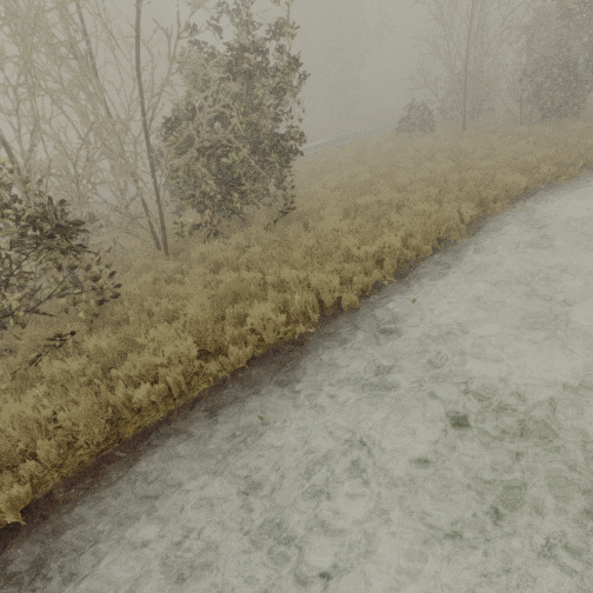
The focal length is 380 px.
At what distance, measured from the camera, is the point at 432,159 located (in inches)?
586

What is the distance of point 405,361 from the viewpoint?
5243 millimetres

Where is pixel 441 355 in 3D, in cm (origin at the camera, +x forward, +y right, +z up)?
(521, 206, -83)

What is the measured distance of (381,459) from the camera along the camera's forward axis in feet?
13.4

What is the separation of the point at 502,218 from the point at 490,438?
6.55 meters

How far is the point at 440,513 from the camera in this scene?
3.54m

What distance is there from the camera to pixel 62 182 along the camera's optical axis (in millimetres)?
9187

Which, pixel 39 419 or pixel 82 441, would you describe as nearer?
pixel 82 441

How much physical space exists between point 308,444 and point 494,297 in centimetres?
403

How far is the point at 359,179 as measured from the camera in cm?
1323

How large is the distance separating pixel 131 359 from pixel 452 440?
4525mm

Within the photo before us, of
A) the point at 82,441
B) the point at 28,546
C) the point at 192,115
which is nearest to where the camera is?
the point at 28,546

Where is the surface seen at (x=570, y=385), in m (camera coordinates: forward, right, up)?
(4.45, 3.38, -1.09)

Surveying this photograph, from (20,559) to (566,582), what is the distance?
190 inches

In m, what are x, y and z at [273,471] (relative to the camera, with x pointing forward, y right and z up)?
(4.19, -0.23, -1.87)

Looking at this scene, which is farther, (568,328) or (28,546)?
(568,328)

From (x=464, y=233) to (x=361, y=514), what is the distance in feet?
22.0

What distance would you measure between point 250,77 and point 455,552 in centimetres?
964

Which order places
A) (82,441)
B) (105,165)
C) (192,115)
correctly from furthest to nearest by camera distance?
(105,165) → (192,115) → (82,441)

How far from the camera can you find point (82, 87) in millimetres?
7377

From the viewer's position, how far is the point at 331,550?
346 centimetres

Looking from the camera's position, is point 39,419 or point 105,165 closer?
point 39,419

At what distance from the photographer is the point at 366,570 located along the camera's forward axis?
129 inches
